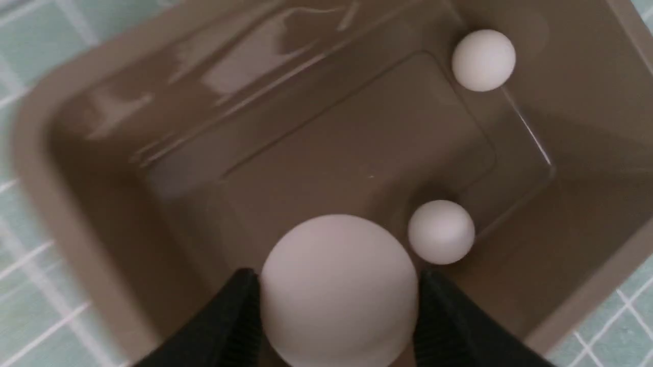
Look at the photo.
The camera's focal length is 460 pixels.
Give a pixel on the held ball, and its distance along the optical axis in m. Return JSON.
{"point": [338, 291], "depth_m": 0.102}
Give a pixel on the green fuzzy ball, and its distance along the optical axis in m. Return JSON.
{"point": null, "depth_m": null}
